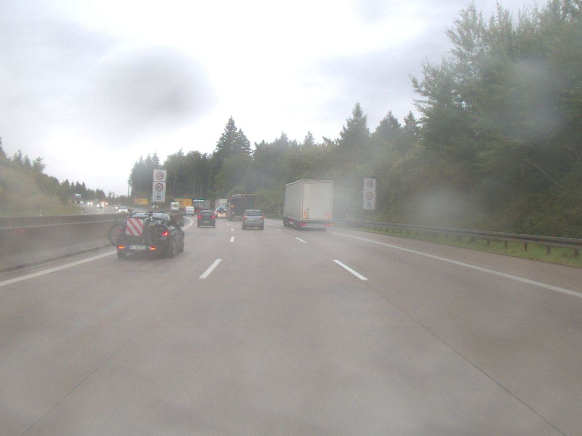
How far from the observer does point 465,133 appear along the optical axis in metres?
41.6

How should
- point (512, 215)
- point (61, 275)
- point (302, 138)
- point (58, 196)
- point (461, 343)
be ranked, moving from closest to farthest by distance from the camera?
point (461, 343) → point (61, 275) → point (58, 196) → point (512, 215) → point (302, 138)

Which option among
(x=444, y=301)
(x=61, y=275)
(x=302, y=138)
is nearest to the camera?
(x=444, y=301)

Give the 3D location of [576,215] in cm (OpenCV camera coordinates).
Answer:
(1241, -11, 2790)

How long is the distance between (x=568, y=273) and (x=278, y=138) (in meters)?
35.6

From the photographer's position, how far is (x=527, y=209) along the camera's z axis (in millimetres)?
35383

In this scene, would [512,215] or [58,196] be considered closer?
[58,196]

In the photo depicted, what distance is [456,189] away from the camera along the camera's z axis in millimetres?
49380

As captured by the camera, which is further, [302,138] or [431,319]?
[302,138]

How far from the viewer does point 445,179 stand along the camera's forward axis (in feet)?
160

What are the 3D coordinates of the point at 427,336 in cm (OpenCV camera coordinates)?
(170, 141, 804)

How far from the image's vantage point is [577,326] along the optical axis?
8.88 m

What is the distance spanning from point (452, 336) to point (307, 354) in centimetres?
209

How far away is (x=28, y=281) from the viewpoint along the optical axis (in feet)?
46.3

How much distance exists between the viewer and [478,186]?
41.0 meters

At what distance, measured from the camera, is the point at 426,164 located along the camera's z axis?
5525cm

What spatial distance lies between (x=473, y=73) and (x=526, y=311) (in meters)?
36.7

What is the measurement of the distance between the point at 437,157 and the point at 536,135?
37.8 feet

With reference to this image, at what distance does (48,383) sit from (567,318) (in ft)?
23.8

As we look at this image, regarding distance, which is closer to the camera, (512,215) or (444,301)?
(444,301)

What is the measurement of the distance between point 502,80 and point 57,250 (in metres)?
29.1

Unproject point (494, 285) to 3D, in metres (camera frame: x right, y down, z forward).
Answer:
(4.32, 1.37, 13.66)

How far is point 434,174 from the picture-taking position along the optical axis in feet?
170
